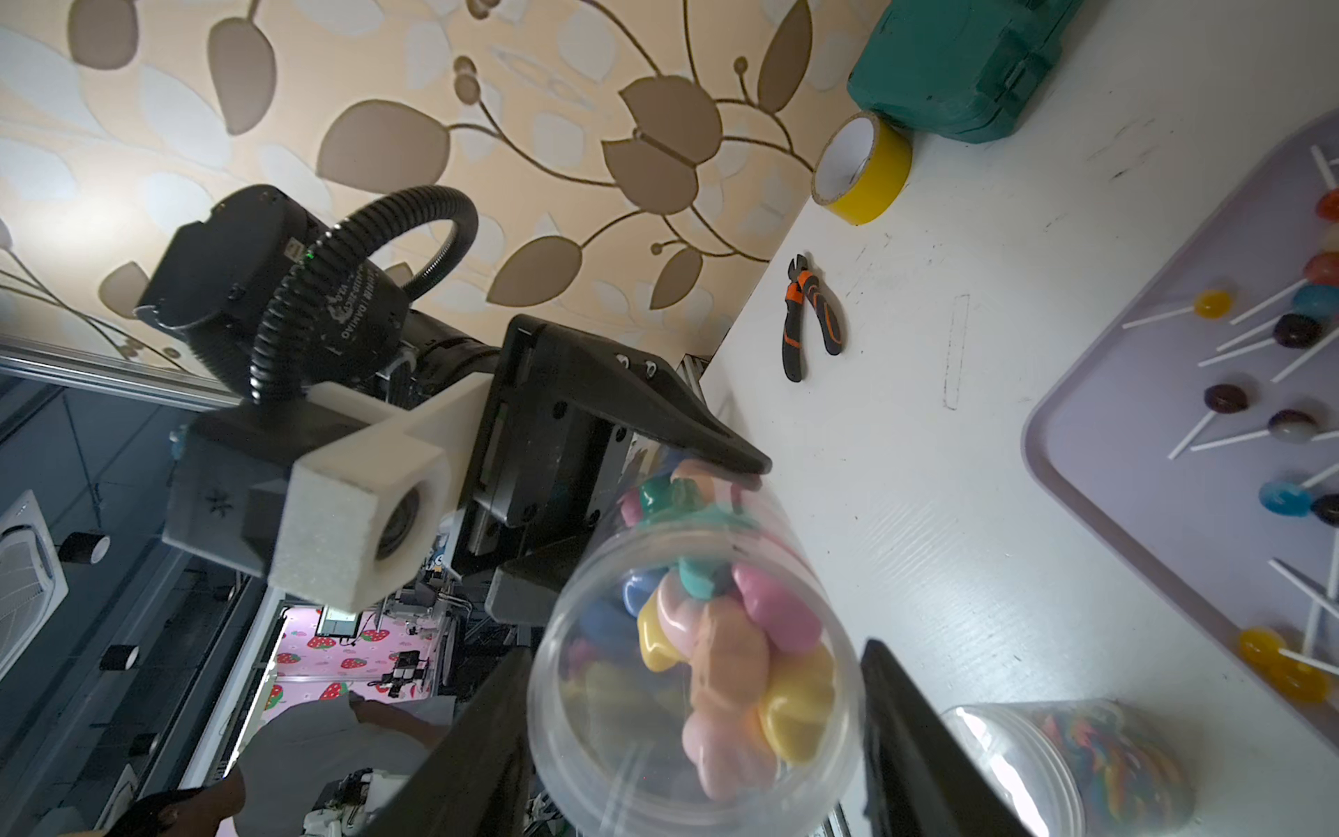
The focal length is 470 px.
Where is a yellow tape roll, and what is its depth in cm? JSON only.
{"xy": [862, 169], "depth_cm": 44.2}
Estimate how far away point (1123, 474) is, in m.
0.260
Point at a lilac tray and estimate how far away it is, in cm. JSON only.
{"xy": [1183, 518], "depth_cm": 23.6}
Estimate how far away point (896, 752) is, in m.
0.074
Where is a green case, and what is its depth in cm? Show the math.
Pixel: (955, 62)
Edges: (852, 71), (1048, 71)
Span in the image = 1048 - 852 = 196 px
True span ≈ 16.3 cm
Depth = focal length · true span / span in the image = 470 · 16.3 / 196 = 39.1 cm
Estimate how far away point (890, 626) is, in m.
0.364
